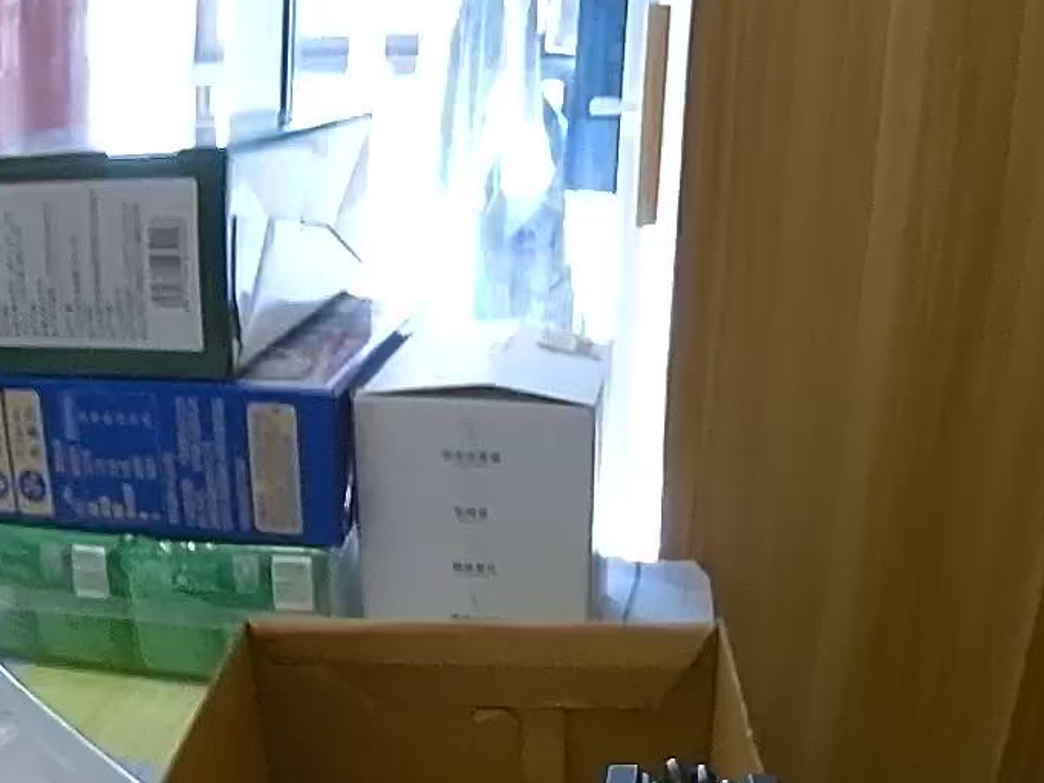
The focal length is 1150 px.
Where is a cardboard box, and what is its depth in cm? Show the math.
Position in the image: (482, 416)
Edges: (359, 468), (596, 474)
Span in the image = √((596 − 359)² + (474 − 468)²) = 237 px
Real span ≈ 12.9 cm
Distance = focal length × real span ÷ span in the image = 1150 × 12.9 ÷ 237 = 62.6 cm
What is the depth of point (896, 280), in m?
0.752
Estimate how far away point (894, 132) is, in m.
0.710
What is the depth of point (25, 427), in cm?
57.4
